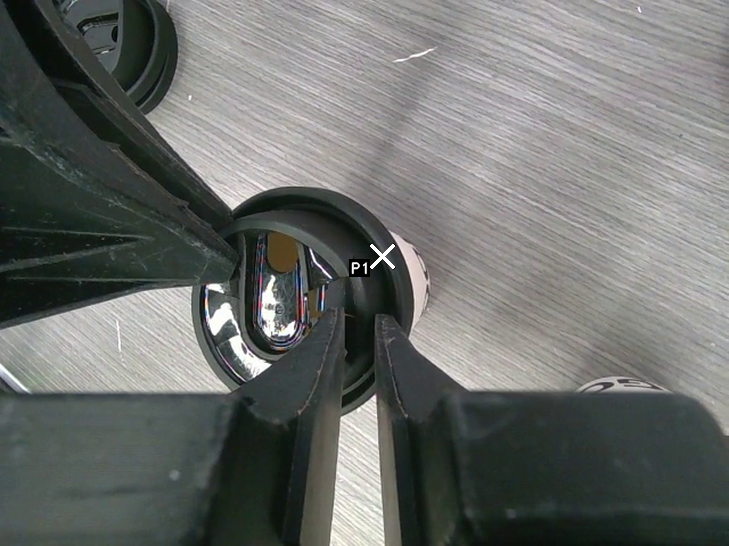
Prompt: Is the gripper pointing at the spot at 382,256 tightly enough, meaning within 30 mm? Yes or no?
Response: yes

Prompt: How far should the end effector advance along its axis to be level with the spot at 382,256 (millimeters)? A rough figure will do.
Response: 18 mm

